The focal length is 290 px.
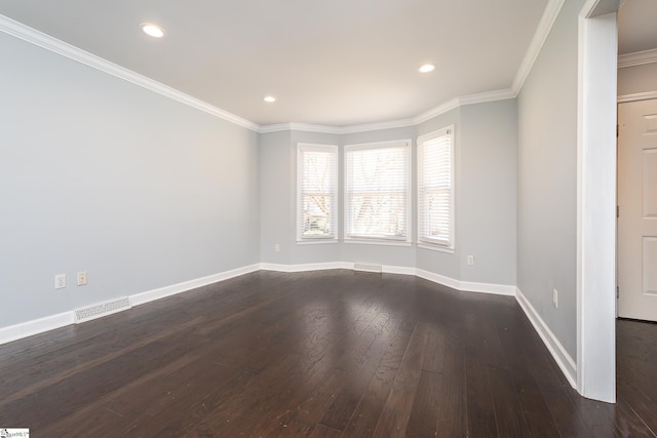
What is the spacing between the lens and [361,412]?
152cm

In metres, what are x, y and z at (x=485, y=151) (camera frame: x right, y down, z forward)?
(2.04, -0.88, 3.71)

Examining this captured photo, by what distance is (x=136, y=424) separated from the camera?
144cm

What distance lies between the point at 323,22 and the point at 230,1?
2.33 ft

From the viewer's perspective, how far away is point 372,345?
2.30 metres

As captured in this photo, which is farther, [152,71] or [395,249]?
[395,249]

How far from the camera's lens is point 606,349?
1.57m

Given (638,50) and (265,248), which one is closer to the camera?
(638,50)

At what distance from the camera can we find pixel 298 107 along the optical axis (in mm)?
4195

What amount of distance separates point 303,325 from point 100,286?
2131mm

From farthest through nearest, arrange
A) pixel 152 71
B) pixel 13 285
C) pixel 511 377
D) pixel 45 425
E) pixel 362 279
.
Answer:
1. pixel 362 279
2. pixel 152 71
3. pixel 13 285
4. pixel 511 377
5. pixel 45 425

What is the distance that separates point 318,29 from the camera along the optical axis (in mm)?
2385

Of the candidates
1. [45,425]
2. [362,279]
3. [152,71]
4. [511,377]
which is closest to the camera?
[45,425]

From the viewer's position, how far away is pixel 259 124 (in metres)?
5.09

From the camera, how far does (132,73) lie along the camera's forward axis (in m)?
3.13

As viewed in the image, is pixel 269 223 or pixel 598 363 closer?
pixel 598 363

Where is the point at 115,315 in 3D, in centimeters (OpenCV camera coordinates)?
(-219, 99, 293)

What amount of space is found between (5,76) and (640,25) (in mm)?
5132

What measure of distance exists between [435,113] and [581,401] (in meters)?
3.72

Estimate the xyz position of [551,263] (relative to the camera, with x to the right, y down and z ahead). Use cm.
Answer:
(171, 34, 218)

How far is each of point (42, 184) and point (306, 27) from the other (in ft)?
8.73

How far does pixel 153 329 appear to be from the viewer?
2.61 meters

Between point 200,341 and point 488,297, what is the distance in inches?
127
